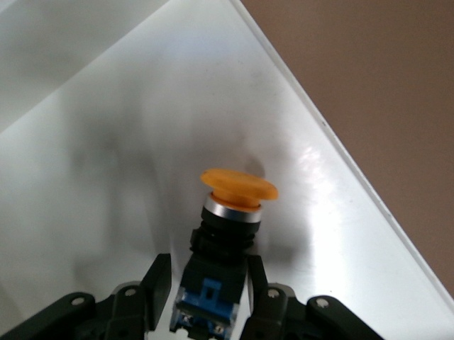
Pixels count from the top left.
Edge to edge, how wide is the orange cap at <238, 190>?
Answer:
Around 18 mm.
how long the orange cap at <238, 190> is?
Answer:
Around 34 mm.
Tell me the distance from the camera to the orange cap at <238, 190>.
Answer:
Around 129 mm.
